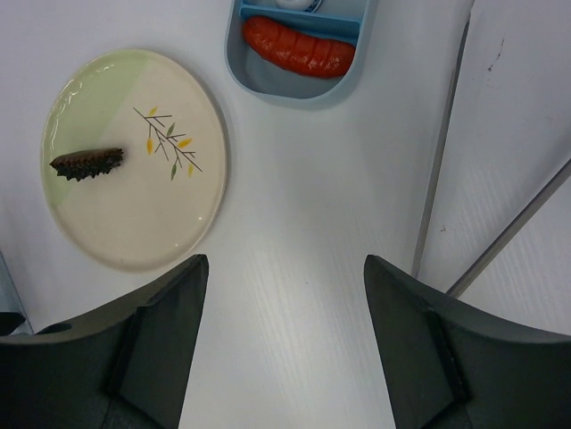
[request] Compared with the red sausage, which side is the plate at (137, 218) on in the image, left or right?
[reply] left
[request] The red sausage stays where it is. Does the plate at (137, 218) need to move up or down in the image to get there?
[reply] up
